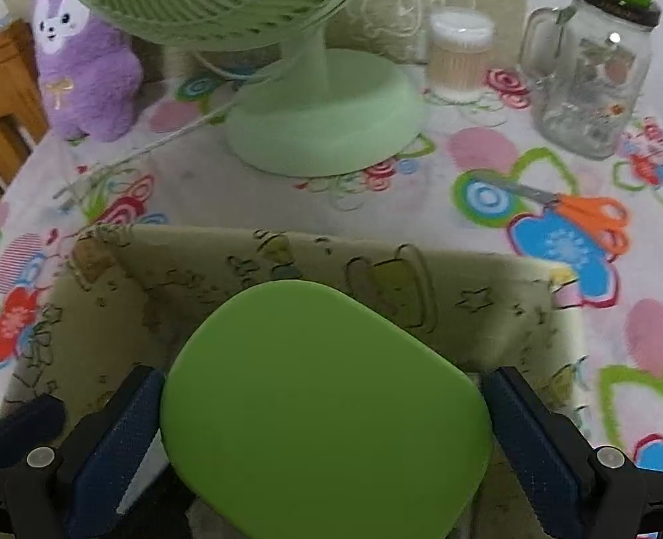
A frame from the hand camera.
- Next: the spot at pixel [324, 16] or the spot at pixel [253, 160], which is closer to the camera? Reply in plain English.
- The spot at pixel [324, 16] is nearer.
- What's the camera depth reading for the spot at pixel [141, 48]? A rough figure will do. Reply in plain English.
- It's about 38 centimeters away.
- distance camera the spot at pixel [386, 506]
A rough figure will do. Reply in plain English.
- About 10 centimeters from the camera.
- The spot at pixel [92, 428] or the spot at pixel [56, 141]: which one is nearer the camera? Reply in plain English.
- The spot at pixel [92, 428] is closer.
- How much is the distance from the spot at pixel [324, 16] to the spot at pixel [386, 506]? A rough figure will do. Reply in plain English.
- I'd say 22 centimeters.
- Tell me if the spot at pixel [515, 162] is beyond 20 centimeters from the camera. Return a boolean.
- True
